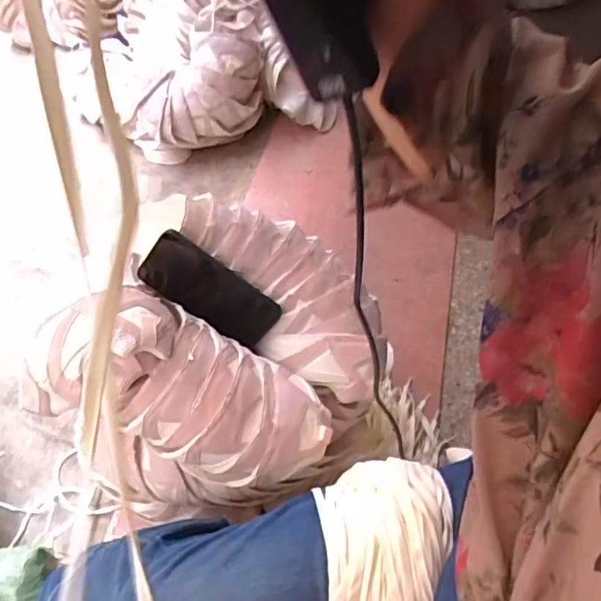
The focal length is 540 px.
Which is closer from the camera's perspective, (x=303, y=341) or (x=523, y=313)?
(x=523, y=313)

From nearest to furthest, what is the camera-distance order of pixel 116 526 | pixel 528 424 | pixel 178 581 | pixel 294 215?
pixel 528 424
pixel 178 581
pixel 116 526
pixel 294 215

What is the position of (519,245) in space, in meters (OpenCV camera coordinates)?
(0.109, -0.028, 0.268)

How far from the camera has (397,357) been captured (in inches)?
42.35

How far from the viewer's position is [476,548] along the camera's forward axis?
329mm

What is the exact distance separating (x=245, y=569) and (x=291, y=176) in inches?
41.19

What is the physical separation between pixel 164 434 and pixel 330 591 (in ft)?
0.82

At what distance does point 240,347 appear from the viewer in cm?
64.2

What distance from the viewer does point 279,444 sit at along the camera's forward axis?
1.848ft

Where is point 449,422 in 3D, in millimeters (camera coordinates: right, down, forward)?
(278, 227, 1001)

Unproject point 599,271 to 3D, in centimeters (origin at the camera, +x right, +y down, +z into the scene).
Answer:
(13.6, -1.3, 24.4)

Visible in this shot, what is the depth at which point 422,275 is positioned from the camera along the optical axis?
114.9cm

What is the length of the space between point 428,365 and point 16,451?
77.3cm

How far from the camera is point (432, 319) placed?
1124 millimetres

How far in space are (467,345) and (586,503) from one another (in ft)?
2.91

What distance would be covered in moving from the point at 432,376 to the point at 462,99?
854 mm

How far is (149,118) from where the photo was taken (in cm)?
131.2

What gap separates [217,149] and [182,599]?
1185mm

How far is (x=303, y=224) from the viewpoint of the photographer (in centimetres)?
129.9

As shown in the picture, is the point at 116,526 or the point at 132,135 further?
the point at 132,135

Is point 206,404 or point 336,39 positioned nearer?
point 336,39

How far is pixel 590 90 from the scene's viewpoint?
243 mm

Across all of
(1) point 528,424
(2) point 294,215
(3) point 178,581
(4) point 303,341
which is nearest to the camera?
(1) point 528,424
